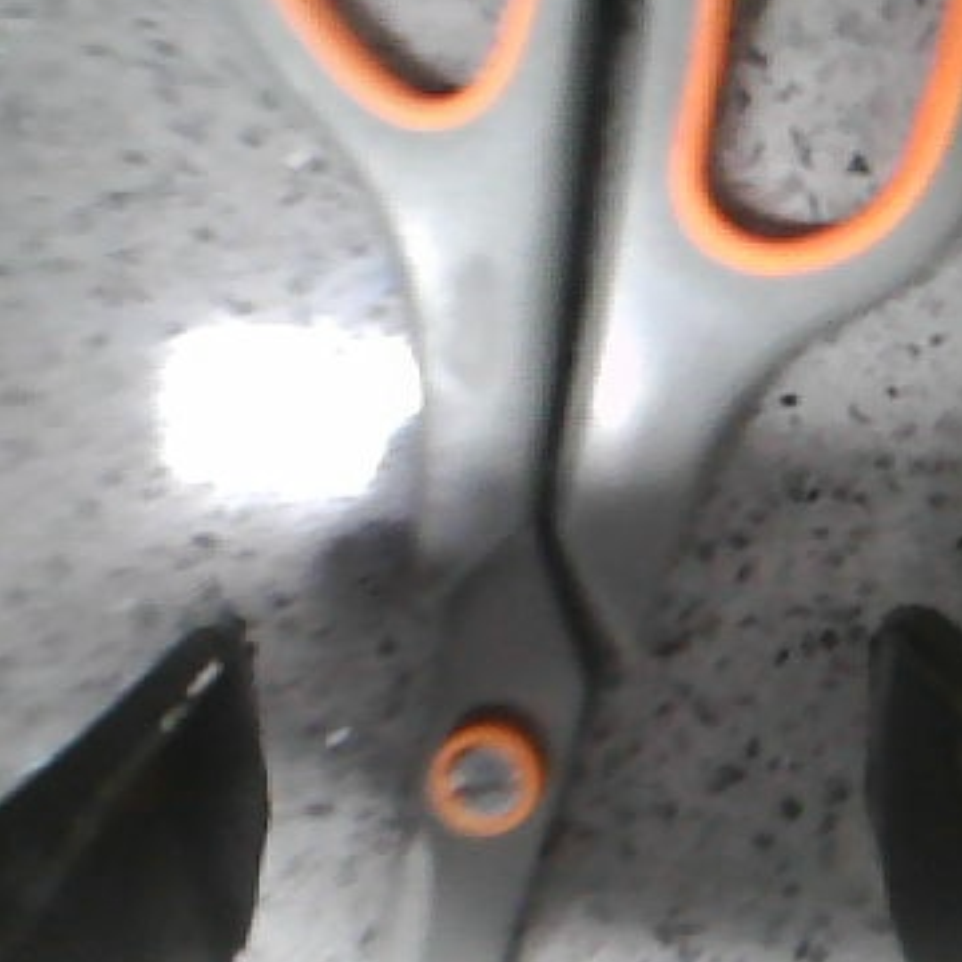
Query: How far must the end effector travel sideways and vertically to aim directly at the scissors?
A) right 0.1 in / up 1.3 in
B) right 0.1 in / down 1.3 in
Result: A
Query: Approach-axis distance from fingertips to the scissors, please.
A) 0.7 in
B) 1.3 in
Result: A
